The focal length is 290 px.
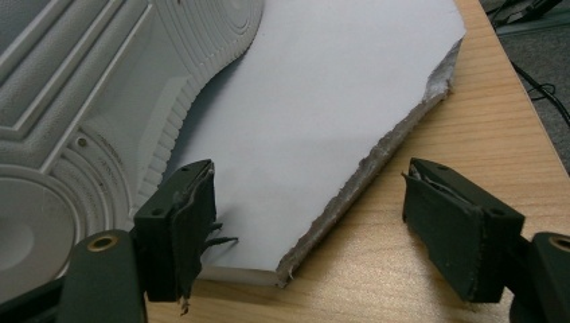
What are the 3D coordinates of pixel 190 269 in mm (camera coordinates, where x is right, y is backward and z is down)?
(-24, -73, 27)

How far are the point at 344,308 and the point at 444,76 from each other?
0.338 feet

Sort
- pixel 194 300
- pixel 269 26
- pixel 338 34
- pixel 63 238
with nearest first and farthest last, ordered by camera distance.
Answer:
1. pixel 63 238
2. pixel 194 300
3. pixel 338 34
4. pixel 269 26

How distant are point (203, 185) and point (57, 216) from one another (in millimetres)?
43

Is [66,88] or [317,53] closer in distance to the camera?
[66,88]

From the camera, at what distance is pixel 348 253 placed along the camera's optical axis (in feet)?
0.35

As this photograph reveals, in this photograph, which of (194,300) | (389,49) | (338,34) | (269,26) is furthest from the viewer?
(269,26)

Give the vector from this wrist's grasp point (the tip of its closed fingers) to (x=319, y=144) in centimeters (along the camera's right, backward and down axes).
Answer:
(0.5, -0.5, -1.3)

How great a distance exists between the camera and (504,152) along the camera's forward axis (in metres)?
0.11

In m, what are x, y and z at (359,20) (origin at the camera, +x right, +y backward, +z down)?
(0.042, -0.164, -0.079)

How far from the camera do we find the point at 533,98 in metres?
0.86

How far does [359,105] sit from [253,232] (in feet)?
0.22

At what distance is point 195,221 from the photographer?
3.06 inches

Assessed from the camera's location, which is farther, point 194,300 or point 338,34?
point 338,34

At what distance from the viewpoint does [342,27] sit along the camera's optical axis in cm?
16.6

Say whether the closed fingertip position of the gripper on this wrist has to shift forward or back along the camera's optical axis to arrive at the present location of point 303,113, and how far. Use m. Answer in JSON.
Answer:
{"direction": "forward", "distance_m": 0.020}

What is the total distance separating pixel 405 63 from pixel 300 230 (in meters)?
0.09

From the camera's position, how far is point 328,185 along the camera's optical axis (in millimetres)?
105

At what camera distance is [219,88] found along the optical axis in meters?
0.17

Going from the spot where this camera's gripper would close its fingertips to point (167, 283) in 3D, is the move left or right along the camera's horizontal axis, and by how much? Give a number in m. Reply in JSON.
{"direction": "left", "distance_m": 0.036}

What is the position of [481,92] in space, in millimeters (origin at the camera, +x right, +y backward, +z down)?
(89, -131, -31)

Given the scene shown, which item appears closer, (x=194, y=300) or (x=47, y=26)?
(x=47, y=26)

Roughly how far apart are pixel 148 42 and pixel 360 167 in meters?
0.10

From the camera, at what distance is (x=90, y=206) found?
93 mm

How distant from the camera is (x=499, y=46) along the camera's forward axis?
0.14 metres

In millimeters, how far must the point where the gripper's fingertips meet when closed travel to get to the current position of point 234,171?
32

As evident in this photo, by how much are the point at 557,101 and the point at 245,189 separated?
107.0 centimetres
